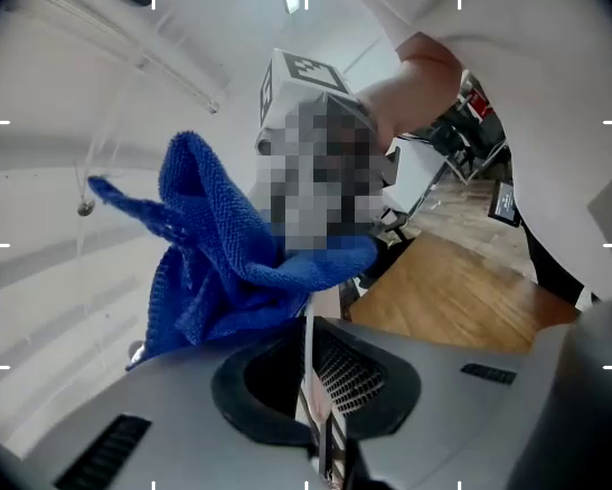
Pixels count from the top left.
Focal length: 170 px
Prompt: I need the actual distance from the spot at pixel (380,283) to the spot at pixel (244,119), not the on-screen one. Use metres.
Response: 2.76 m

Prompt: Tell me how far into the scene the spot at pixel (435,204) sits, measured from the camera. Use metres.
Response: 1.88 m

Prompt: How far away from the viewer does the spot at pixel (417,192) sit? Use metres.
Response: 2.18 m

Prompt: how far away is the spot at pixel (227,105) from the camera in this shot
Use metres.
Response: 2.02 m

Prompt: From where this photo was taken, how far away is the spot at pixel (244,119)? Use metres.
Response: 2.08 m

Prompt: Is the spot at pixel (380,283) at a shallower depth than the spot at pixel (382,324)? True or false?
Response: False

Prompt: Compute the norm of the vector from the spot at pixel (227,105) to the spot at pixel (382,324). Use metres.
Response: 3.25 m

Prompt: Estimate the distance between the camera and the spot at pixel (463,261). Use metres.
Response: 0.46 m

